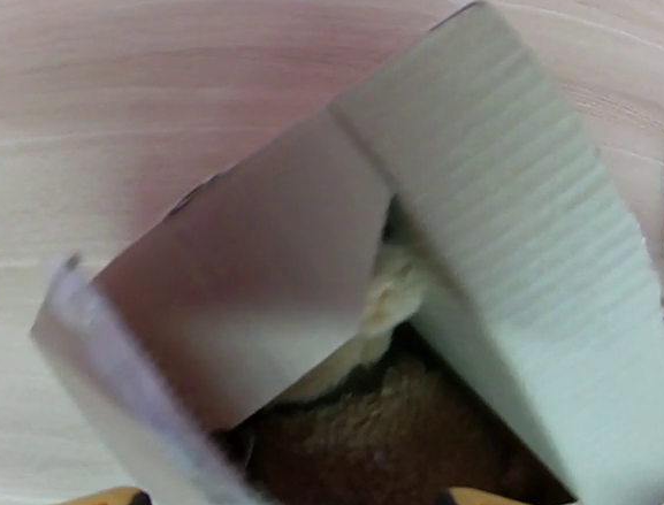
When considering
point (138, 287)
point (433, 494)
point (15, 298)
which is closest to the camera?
point (138, 287)

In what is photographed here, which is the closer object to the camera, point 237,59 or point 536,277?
point 536,277

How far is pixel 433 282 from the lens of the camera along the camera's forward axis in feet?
0.597

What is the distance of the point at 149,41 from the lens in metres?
0.304

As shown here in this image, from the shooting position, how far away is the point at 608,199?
157 mm

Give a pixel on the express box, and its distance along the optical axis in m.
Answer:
[512,216], 0.161 m

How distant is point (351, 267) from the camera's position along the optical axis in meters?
0.155

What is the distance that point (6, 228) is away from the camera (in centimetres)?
28.5

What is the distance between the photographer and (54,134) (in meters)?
0.292

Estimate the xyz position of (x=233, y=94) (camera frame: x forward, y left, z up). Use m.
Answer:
(0.313, 0.065, 0.108)

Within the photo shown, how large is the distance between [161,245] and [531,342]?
0.133 metres

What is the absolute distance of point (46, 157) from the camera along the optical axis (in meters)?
0.291

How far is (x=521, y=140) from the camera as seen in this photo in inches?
6.26

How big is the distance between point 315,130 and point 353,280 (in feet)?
0.165

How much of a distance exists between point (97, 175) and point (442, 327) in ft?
0.792

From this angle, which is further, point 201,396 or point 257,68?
point 257,68

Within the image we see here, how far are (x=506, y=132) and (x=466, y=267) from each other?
0.163 ft

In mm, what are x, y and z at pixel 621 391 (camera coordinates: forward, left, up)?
(161, -118, -53)
